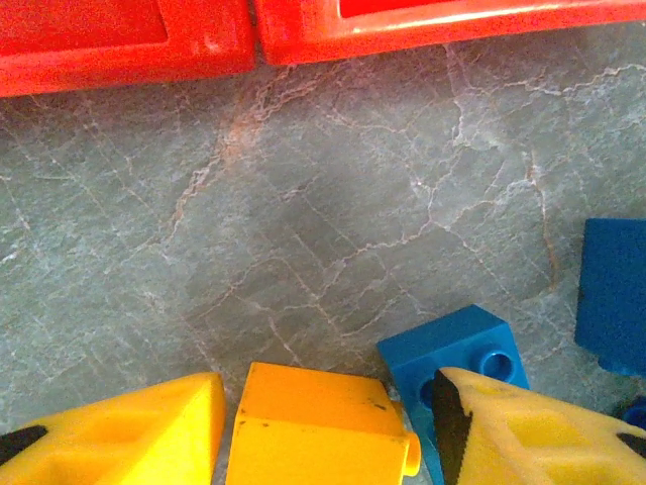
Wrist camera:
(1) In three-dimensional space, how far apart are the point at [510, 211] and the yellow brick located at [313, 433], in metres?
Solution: 0.08 metres
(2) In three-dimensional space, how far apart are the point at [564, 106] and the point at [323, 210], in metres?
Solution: 0.08 metres
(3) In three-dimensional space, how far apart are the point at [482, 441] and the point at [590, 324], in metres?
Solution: 0.07 metres
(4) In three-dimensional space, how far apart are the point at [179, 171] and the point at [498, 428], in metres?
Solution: 0.10 metres
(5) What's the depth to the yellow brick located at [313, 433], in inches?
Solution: 3 inches
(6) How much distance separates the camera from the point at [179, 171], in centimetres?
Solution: 11 centimetres
